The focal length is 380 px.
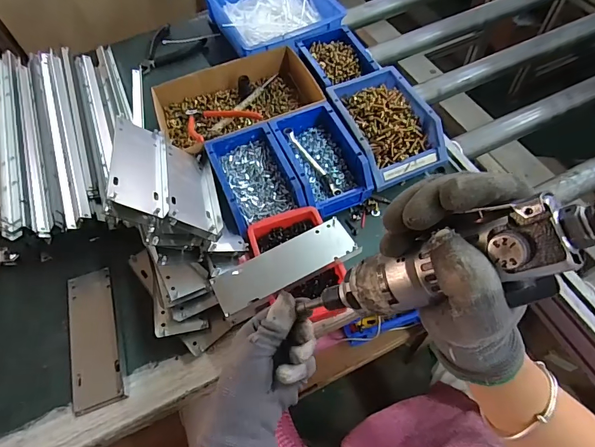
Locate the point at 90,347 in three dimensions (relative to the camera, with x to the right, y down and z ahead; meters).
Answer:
(-0.260, 0.156, 0.482)

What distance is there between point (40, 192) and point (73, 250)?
9.2 centimetres

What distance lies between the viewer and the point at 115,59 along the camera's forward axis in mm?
816

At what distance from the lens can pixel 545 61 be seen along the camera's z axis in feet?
5.446

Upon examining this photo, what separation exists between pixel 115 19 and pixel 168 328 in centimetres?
153.4

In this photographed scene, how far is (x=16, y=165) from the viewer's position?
0.547m

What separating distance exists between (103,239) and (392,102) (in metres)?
0.482

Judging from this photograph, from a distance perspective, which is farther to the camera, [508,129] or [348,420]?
[348,420]

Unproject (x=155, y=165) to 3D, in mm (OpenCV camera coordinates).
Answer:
(-183, -75, 495)

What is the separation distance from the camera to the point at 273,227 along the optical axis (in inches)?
20.63

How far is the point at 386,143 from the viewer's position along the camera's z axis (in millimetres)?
572

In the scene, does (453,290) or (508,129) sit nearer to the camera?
(453,290)

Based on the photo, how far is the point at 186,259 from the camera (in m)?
0.490

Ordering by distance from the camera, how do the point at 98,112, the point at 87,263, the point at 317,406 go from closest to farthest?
the point at 87,263
the point at 98,112
the point at 317,406

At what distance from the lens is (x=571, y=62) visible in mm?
1749

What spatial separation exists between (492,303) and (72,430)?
472 millimetres

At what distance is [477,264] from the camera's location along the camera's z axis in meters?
0.190

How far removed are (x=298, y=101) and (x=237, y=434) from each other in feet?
1.788

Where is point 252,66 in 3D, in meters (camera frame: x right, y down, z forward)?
(-0.083, -0.289, 0.706)

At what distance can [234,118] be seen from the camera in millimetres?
680

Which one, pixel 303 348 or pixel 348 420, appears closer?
pixel 303 348

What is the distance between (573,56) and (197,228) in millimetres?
2045

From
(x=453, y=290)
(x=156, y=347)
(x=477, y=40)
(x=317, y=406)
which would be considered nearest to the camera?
(x=453, y=290)
